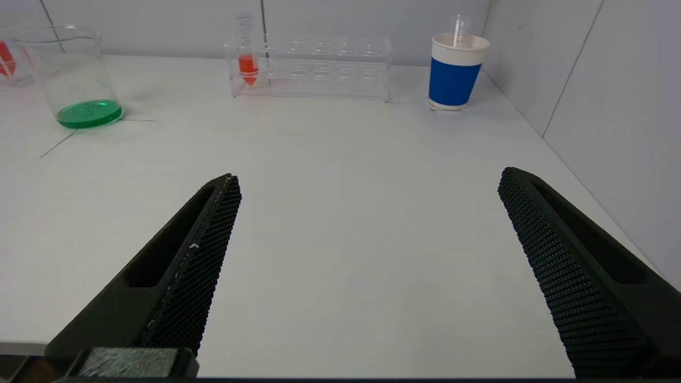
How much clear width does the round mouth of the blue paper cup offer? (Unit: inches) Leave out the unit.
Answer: 2.6
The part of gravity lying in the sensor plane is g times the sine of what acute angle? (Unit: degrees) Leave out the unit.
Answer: 52
